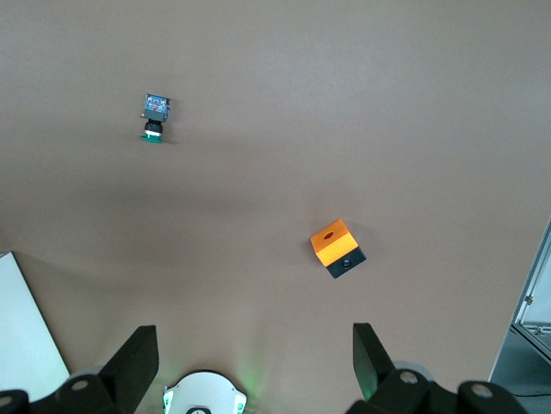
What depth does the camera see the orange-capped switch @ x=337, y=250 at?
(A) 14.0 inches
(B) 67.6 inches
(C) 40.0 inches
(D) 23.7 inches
D
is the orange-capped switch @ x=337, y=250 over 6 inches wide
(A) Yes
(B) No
B
